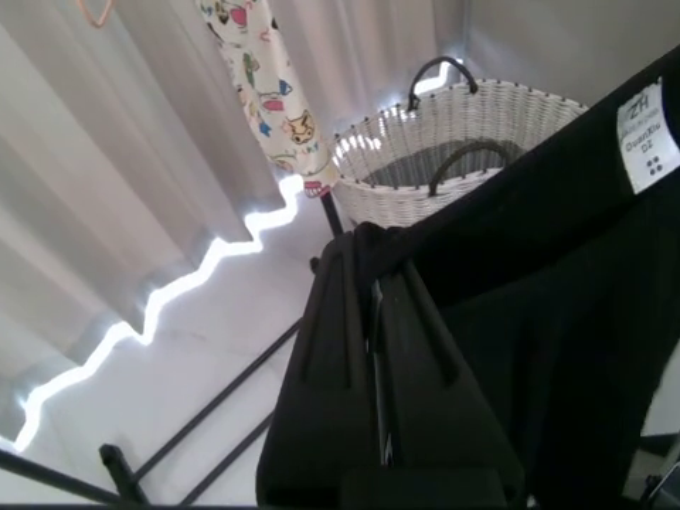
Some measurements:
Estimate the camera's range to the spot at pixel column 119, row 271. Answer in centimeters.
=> I'd say 123.4 centimeters.
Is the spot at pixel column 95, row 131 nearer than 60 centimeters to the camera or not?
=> No.
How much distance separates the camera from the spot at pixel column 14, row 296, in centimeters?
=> Somewhere near 106.7 centimeters.
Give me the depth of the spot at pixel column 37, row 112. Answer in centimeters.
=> Somewhere near 93.7 centimeters.
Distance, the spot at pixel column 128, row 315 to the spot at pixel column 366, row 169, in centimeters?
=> It's about 76.5 centimeters.
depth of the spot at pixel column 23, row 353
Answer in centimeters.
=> About 114.7 centimeters.
